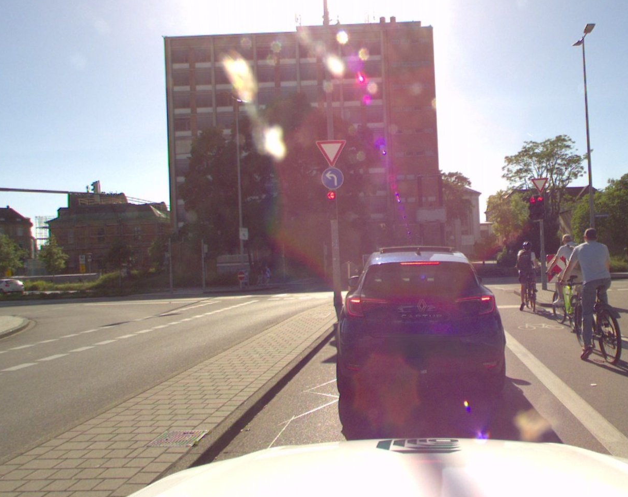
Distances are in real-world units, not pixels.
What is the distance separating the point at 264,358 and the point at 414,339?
8.89ft

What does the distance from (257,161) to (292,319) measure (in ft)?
139

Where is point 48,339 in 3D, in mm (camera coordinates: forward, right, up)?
(12480, -5682, -1985)

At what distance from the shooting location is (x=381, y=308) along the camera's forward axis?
4956 millimetres

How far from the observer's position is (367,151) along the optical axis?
55.6 metres

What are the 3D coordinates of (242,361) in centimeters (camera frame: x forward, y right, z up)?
(703, -89, -150)

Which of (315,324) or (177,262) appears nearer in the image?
(315,324)

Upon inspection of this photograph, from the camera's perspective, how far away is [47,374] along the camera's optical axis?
7955 mm

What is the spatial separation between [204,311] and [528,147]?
57628 millimetres

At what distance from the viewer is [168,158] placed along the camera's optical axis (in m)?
85.3

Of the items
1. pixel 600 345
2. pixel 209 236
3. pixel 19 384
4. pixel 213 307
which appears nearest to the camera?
pixel 600 345

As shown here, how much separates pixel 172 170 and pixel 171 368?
8119 centimetres

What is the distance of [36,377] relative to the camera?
307 inches

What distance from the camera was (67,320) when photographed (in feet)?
58.6

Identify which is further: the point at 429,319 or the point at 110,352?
the point at 110,352

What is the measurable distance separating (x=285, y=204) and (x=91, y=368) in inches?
1797

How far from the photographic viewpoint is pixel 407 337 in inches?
196

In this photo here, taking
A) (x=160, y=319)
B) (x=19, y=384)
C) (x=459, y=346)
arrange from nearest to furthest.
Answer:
(x=459, y=346) → (x=19, y=384) → (x=160, y=319)

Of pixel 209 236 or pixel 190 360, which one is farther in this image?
pixel 209 236

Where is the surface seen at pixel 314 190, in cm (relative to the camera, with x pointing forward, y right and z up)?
(5193, 42, 583)

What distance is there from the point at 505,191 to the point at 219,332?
63.0 meters

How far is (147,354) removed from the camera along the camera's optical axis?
8917mm

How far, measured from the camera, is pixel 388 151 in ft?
259
